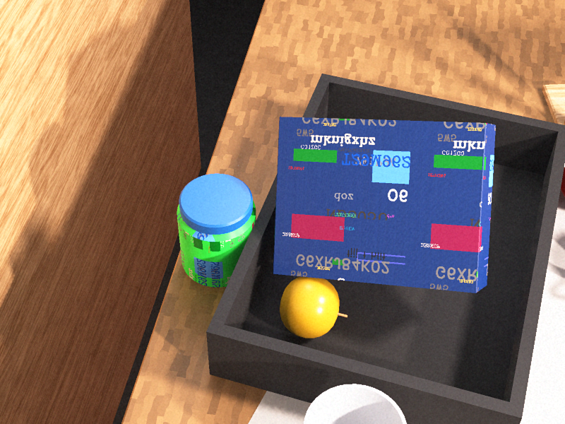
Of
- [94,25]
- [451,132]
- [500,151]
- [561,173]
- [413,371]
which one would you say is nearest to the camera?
[451,132]

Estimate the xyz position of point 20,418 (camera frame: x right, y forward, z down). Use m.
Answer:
(-0.366, 1.341, 0.289)

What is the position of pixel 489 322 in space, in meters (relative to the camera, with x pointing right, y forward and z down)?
(0.219, 1.012, 0.117)

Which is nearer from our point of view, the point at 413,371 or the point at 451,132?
the point at 451,132

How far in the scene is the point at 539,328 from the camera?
3.320 feet

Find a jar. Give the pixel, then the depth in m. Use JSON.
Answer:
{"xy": [214, 227], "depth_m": 0.968}

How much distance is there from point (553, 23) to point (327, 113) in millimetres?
399

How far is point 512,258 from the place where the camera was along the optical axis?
1071 mm

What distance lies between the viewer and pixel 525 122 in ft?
3.657

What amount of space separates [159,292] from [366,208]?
1174 millimetres

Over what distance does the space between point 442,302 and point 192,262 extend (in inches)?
10.66

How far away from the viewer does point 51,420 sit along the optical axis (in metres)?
1.473

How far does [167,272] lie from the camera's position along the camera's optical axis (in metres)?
2.085

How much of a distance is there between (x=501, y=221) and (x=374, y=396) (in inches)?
13.57

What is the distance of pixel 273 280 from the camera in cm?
104.5

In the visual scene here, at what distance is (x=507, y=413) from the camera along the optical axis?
85.8cm

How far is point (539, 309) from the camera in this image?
935mm

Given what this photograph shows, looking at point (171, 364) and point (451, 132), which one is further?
point (171, 364)
